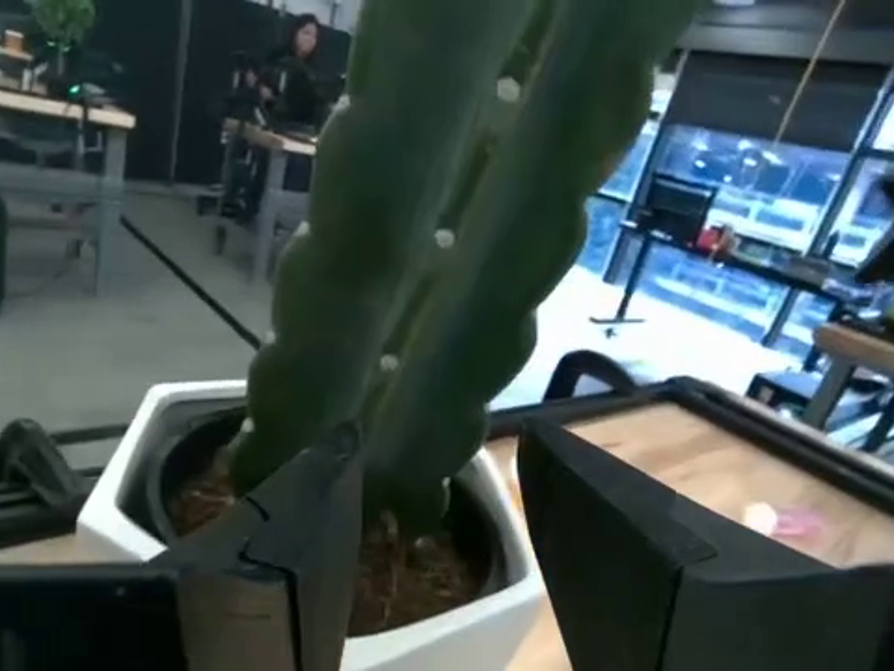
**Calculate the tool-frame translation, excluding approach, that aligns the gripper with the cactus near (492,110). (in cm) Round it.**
1 centimetre to the right, 6 centimetres up

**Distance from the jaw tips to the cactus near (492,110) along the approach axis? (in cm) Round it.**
roughly 3 centimetres

